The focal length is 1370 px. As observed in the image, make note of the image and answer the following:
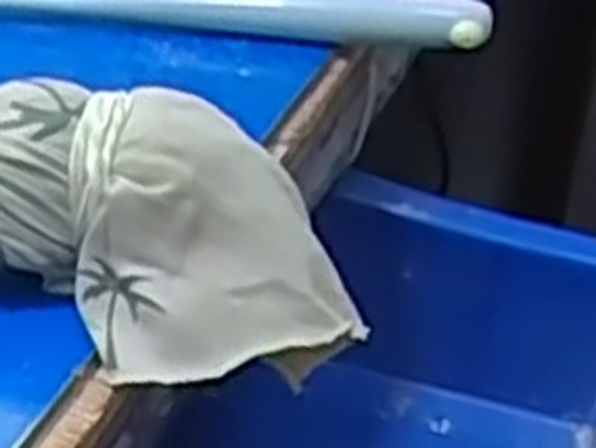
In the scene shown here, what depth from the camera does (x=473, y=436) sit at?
47.3 cm

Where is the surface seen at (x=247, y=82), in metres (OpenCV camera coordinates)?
(-0.014, -0.040, 0.389)

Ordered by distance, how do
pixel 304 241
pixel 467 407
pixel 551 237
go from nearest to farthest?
pixel 304 241 < pixel 551 237 < pixel 467 407

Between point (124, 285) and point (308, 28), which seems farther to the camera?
point (308, 28)

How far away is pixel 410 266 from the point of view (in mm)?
455

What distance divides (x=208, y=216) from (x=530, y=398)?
0.215 metres

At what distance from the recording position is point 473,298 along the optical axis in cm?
45.7

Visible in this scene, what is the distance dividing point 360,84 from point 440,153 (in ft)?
2.449

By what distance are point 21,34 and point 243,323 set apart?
0.141 m

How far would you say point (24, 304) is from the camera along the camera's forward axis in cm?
30.3

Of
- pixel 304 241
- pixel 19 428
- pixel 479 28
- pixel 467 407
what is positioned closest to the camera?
pixel 19 428

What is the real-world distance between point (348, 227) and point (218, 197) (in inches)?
6.43

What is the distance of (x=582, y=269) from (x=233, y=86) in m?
0.126

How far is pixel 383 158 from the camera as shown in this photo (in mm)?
1171

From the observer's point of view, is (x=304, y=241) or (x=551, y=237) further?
(x=551, y=237)

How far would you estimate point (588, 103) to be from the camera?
3.599 ft

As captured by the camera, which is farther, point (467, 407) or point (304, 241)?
point (467, 407)

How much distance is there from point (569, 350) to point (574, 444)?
36mm

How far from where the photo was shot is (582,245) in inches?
16.90

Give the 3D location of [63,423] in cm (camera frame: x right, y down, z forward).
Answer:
(-4.9, 4.2, 28.2)

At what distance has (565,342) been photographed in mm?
457

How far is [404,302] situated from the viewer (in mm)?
465

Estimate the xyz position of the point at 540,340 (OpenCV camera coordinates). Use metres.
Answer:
(0.079, 0.038, 0.459)
